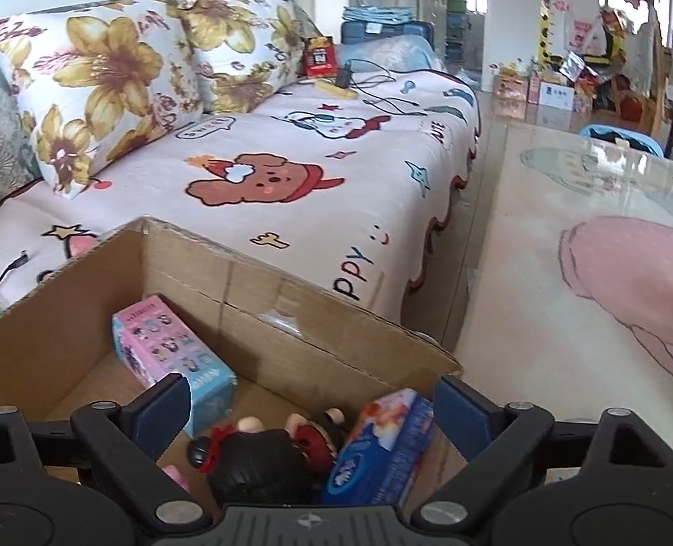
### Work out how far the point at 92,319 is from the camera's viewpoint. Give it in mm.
256

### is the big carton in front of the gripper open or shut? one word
Open

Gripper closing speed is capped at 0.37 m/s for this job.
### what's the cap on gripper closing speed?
0.37 m/s

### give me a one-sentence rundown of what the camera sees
A two-sided gripper is over a carton holding a pink and blue box, a dark doll-like figure and a blue package, with a cartoon-print covered couch behind and a table on the right.

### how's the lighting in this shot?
Bright daylight-style lighting, with the far end of the room a bit washed out.

